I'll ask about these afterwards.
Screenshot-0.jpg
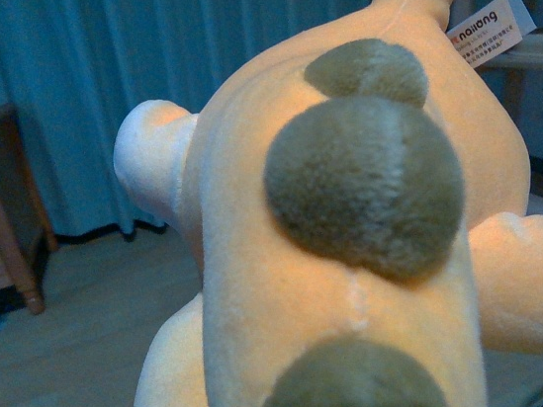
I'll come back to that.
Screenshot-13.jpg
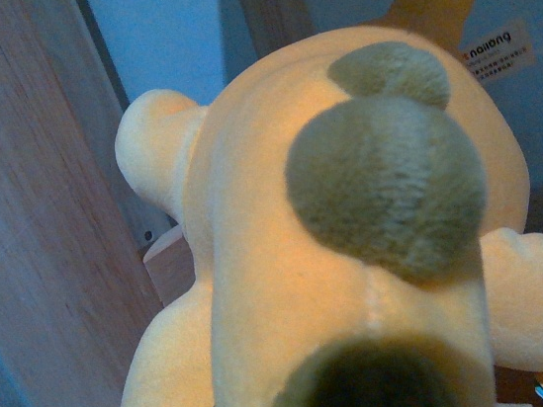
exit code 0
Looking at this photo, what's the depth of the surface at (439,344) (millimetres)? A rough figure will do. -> 60 mm
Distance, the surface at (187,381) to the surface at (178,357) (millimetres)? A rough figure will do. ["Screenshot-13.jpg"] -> 7 mm
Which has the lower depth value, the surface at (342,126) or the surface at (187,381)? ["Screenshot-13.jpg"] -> the surface at (342,126)
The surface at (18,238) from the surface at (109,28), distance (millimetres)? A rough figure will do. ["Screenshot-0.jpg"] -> 681 mm
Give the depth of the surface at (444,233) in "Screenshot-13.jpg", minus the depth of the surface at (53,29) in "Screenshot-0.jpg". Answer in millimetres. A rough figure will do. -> -1111 mm
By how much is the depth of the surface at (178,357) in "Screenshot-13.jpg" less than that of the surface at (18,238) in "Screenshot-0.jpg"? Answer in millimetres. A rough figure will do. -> 916 mm
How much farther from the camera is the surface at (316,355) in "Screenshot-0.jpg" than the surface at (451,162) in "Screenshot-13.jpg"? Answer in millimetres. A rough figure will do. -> 23 mm
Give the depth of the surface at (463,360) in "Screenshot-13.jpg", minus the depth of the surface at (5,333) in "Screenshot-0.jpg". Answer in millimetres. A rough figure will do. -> -927 mm
